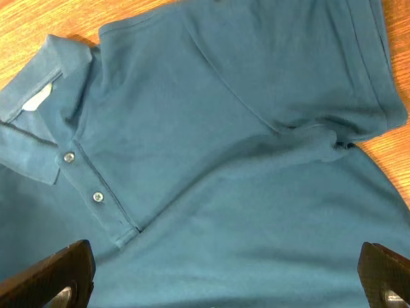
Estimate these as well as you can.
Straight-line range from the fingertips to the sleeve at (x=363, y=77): 242mm.
